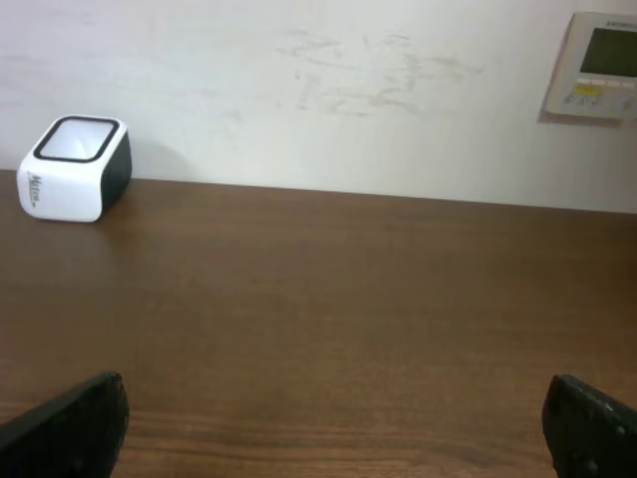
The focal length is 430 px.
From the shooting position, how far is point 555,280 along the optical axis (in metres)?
0.47

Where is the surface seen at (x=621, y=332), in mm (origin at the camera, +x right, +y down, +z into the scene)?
(292, 90, 401)

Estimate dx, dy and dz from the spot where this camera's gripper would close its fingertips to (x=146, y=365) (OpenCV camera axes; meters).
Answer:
(-0.129, 0.059, 0.226)

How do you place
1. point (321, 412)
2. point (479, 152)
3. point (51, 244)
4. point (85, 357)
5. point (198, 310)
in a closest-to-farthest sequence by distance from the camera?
point (321, 412) < point (85, 357) < point (198, 310) < point (51, 244) < point (479, 152)

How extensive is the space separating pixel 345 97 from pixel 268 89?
0.10 m

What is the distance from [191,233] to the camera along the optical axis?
498 mm

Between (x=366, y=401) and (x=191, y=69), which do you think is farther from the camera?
(x=191, y=69)

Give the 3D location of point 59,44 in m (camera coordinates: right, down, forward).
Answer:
(-0.322, -0.242, 0.541)

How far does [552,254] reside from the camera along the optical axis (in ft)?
1.74

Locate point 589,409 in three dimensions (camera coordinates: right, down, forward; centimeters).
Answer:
(5.0, 3.1, 7.7)

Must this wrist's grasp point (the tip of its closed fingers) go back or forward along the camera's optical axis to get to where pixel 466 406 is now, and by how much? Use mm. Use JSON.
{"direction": "forward", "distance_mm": 214}

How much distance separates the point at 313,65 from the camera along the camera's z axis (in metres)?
0.56

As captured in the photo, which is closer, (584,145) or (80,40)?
(80,40)

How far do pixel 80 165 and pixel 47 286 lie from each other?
155 millimetres

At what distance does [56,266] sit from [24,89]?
11.56 inches

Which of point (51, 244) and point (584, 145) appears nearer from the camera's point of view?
point (51, 244)

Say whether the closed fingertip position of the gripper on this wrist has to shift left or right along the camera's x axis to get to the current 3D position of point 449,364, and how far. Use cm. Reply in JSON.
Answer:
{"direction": "right", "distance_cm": 10.3}

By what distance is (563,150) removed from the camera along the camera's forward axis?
632 millimetres

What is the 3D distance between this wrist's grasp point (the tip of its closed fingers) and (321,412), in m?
0.22

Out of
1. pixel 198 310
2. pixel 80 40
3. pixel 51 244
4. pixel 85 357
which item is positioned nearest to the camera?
pixel 85 357

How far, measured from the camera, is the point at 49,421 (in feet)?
0.24

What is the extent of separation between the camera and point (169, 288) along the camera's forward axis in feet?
1.32

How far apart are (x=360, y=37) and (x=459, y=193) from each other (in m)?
0.27

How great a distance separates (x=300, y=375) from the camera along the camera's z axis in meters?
0.32

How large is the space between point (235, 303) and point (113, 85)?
14.37 inches

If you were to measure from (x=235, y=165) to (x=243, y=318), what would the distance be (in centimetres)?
30.9

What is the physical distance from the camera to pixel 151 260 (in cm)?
44.2
